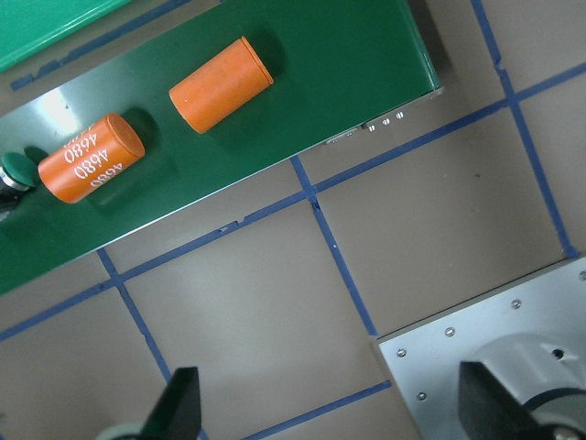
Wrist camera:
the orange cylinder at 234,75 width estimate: 4.4 centimeters
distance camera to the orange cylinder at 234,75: 35.8 centimeters
